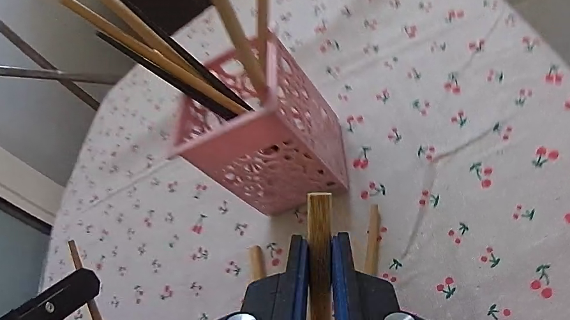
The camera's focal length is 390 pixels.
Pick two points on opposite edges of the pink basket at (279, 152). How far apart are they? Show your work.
Real size: about 9.5 cm
Edges: (213, 179), (325, 100)
Apparent size = sqrt((325 - 213)^2 + (179 - 100)^2) = 137 px
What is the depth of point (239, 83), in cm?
26.7
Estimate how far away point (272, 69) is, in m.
0.214
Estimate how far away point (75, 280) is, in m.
0.180
